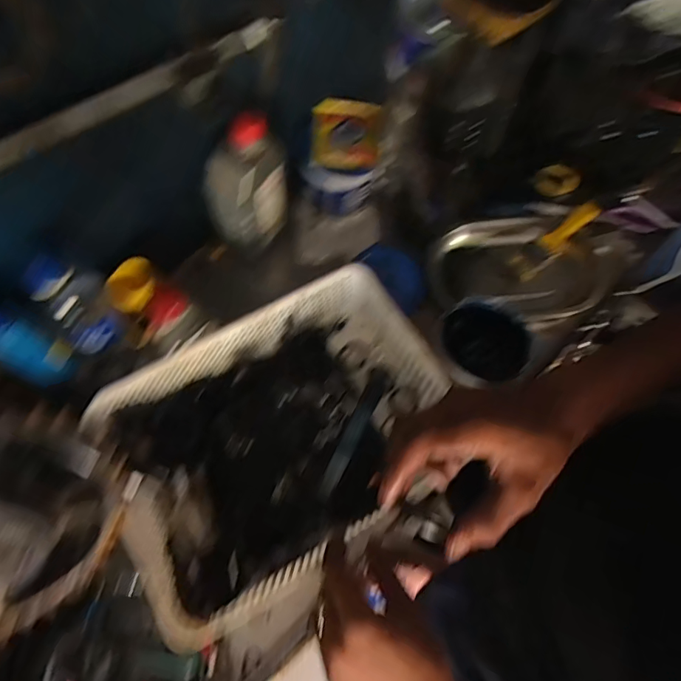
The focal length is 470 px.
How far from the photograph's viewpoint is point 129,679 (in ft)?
1.343

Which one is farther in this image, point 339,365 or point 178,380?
point 339,365

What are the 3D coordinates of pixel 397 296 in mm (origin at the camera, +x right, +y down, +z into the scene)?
(77, -59, 626)

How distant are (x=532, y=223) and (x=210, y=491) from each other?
533 mm

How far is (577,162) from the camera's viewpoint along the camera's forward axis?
66.5 cm

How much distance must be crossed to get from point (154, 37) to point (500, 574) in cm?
55.3

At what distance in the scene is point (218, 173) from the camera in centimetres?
49.5

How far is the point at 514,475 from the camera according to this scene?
30.8 centimetres

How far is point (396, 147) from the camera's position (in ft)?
2.122

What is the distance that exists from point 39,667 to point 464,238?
0.636 metres

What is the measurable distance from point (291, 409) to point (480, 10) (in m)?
0.419

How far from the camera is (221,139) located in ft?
1.648

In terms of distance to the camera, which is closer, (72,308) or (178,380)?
(72,308)

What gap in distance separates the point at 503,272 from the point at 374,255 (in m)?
0.178

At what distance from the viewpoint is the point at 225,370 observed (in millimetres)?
546

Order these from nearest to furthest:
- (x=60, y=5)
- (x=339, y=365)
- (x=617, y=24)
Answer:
(x=60, y=5) < (x=339, y=365) < (x=617, y=24)

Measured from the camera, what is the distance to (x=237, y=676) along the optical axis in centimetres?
43.7

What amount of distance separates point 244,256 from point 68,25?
1.008ft

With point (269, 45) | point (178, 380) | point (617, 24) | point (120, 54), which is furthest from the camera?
point (617, 24)

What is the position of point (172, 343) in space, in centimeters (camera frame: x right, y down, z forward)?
(-17.2, 0.3, 48.0)

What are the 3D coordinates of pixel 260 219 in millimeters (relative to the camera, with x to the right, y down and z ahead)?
(-97, -146, 564)

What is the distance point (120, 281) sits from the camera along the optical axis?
1.628ft

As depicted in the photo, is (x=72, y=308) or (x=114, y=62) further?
(x=72, y=308)
